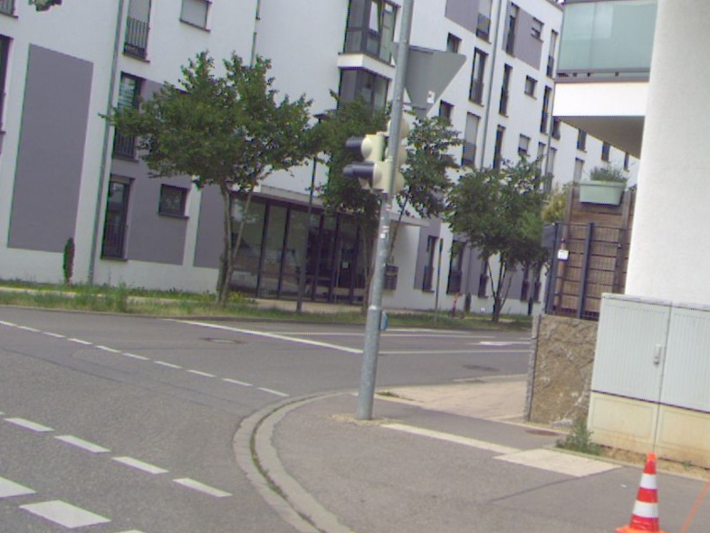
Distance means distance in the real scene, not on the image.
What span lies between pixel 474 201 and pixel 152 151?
12.7m

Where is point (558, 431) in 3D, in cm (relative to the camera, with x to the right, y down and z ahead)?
(227, 178, 970)

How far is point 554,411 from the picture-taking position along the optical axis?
10.0 m

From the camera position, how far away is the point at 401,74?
939 cm

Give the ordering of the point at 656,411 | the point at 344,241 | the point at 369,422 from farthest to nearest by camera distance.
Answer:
the point at 344,241 > the point at 369,422 > the point at 656,411

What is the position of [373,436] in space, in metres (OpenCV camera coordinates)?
(0.20, 1.53, 8.45)

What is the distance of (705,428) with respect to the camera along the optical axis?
806cm

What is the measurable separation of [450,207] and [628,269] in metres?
24.5

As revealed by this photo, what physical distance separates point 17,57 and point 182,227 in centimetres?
668

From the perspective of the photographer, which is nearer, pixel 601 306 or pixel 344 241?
pixel 601 306

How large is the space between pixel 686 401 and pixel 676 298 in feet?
4.67

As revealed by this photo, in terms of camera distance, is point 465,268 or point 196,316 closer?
point 196,316

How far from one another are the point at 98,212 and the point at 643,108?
2001 cm

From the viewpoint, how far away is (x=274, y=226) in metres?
39.6

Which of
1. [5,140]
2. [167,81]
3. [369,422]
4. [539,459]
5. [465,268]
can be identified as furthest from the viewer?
[465,268]

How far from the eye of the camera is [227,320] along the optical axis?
2264 cm

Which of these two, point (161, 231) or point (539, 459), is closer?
point (539, 459)

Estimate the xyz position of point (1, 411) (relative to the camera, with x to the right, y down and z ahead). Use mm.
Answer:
(-2848, 1159, 8030)

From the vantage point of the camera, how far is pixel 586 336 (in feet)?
32.3

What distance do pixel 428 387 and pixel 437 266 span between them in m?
27.0

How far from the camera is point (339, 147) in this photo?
27.9m

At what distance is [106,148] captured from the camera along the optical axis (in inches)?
1072

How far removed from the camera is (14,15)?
82.8 feet
